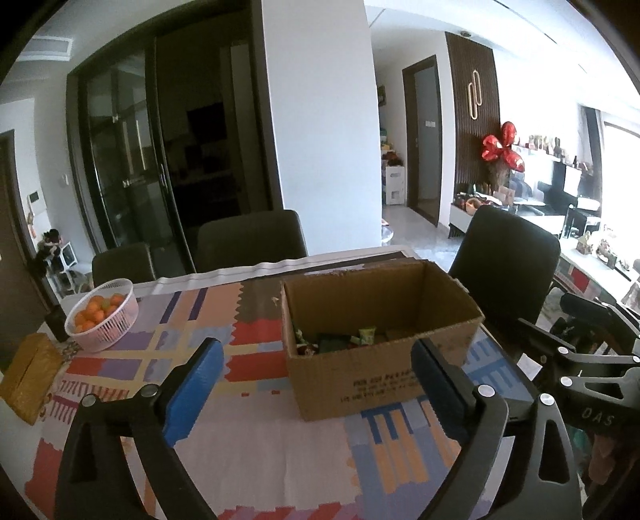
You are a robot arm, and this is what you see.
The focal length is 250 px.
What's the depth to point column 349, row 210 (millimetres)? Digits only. 1437
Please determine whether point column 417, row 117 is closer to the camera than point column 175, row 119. nope
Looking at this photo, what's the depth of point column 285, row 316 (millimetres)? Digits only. 290
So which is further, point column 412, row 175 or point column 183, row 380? point column 412, row 175
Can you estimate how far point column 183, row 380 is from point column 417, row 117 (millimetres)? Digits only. 3766
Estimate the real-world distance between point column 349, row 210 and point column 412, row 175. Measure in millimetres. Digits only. 2375
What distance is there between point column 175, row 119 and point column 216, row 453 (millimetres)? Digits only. 1743
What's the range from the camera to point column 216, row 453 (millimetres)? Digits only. 253
